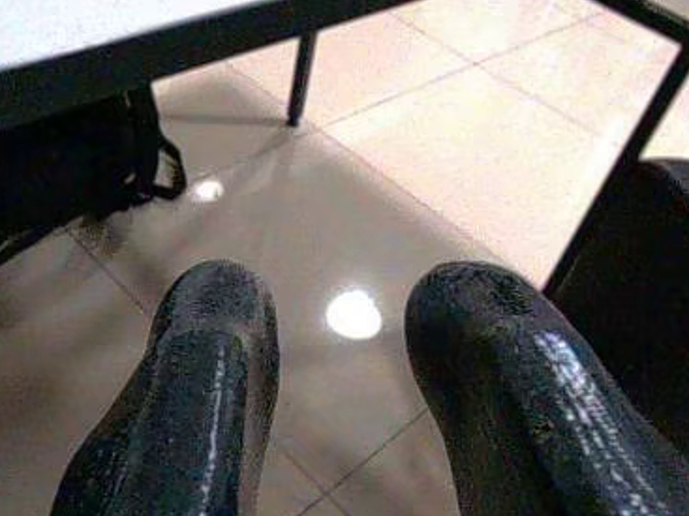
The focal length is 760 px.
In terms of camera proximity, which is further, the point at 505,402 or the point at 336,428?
the point at 336,428

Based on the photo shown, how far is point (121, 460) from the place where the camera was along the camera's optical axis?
0.062m

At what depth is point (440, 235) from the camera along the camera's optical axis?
4.237ft

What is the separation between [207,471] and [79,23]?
162mm

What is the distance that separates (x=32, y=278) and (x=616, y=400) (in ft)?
3.574

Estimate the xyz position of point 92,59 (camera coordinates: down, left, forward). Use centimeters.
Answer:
(-5.1, 6.5, 18.9)

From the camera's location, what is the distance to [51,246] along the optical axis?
1.106 metres

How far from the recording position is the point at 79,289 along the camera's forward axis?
105.5 centimetres

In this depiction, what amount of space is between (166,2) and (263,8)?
0.100ft

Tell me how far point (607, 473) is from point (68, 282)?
1.082 meters

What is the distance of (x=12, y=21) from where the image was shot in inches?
7.25

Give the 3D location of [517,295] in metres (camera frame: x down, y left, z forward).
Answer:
(0.004, -0.019, 0.088)

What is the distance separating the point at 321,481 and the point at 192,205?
52.2 centimetres

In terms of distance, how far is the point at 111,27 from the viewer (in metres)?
0.193

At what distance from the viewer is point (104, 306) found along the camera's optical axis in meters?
1.041

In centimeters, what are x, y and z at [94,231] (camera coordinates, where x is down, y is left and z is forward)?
(-4.1, 38.7, 114.5)

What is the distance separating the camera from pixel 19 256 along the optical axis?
1.082m

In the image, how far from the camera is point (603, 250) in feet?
3.508

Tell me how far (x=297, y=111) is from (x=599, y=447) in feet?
4.600
